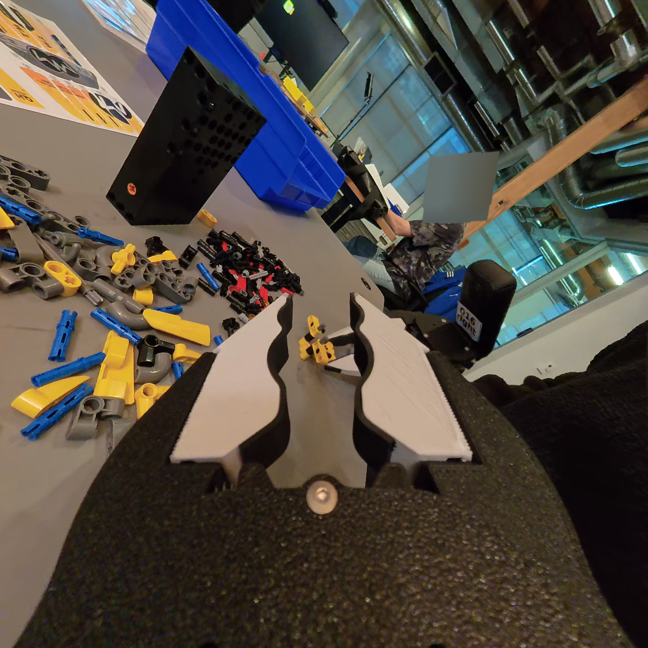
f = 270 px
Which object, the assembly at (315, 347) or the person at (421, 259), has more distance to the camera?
The more distant is the person.
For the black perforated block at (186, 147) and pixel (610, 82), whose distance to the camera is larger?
It would be pixel (610, 82).
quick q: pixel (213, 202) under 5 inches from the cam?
Nope.
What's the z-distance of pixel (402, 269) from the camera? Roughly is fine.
Looks like 76 inches.
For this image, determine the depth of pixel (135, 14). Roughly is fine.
The depth is 18 inches.
